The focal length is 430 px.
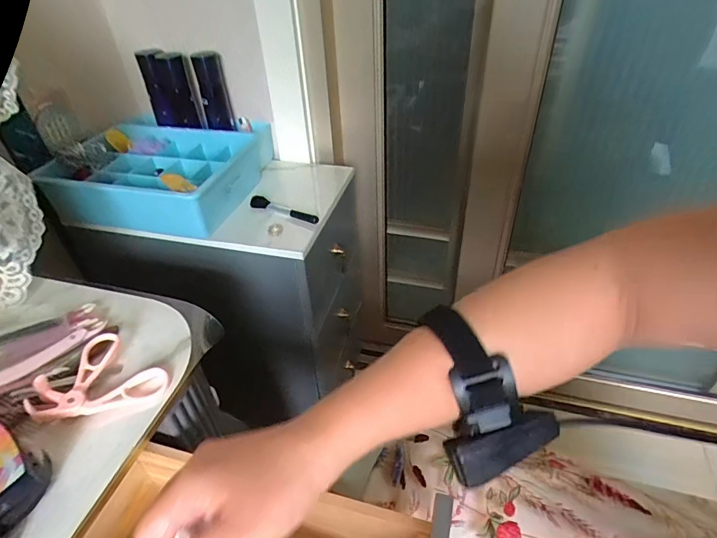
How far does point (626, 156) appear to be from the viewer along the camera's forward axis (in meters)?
1.19

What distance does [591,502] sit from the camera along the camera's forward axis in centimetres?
40.5

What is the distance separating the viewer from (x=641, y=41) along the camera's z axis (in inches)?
31.38

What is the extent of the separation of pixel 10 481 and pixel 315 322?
83.3 cm

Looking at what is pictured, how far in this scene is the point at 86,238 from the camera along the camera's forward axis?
0.74 meters

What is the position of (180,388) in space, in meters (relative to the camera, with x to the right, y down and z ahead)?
(-0.155, 0.104, 0.379)

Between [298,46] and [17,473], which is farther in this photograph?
[298,46]

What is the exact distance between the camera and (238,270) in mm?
664

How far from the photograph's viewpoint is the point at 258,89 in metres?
0.80

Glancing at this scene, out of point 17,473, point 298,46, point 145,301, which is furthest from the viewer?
point 298,46

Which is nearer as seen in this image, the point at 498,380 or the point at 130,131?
the point at 498,380

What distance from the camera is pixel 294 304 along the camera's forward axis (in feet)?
2.23

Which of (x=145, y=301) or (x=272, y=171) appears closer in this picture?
(x=145, y=301)

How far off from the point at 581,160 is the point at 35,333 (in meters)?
1.20

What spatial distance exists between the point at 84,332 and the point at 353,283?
0.70m

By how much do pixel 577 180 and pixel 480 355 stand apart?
115.7 cm

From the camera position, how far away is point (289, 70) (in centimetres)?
75.8

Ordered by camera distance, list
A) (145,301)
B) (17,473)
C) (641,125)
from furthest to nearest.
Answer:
(641,125), (145,301), (17,473)

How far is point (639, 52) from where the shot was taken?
0.82 m

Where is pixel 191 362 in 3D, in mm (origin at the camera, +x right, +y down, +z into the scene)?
(-150, 84, 391)

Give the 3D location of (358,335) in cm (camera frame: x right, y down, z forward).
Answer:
(0.0, 18.0, 117.7)

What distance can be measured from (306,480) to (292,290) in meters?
0.44

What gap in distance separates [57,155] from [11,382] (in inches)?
18.31
